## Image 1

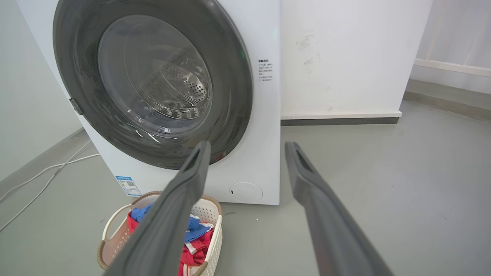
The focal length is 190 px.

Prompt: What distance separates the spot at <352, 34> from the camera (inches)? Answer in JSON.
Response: {"answer_in": 34}

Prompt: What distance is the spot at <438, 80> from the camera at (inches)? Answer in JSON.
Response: {"answer_in": 50}

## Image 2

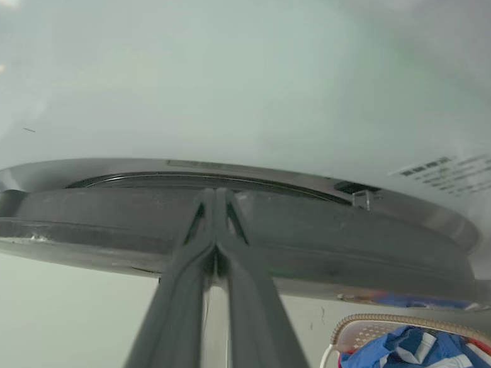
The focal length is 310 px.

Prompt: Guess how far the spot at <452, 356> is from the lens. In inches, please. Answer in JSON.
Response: {"answer_in": 19}

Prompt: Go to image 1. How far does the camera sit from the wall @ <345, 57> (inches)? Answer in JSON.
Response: {"answer_in": 36}

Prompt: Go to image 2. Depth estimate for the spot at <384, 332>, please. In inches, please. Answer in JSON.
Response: {"answer_in": 21}

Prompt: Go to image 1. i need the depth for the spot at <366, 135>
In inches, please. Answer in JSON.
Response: {"answer_in": 39}

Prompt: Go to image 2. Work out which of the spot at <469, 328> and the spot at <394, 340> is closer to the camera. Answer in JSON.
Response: {"answer": "spot at <469, 328>"}

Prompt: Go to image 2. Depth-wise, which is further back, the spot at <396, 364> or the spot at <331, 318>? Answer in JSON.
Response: {"answer": "spot at <331, 318>"}

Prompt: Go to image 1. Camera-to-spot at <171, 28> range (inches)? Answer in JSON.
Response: {"answer_in": 16}

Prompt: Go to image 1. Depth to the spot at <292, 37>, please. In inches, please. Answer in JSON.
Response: {"answer_in": 35}

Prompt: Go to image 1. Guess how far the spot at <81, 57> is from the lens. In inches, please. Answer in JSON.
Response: {"answer_in": 17}

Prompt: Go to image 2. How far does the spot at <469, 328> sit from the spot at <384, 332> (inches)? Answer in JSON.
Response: {"answer_in": 5}

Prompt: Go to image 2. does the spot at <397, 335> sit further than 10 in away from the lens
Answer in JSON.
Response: {"answer": true}

